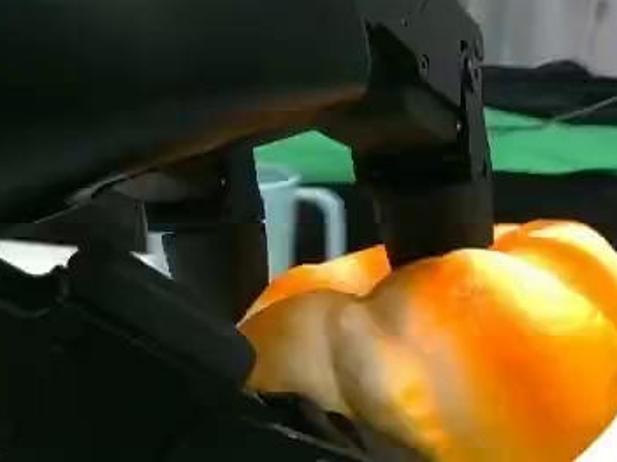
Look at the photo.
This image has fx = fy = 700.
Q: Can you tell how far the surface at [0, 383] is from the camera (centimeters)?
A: Approximately 7.9 cm.
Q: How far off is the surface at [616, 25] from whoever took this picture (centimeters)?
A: Depth: 146.2 cm.
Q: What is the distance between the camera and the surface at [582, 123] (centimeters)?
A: It's roughly 71.5 cm from the lens.
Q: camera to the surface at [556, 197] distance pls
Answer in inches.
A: Somewhere near 19.4 in.
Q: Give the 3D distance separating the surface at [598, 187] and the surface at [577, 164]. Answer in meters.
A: I'd say 0.028 m.
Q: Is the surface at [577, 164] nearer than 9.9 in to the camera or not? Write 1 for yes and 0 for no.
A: 0
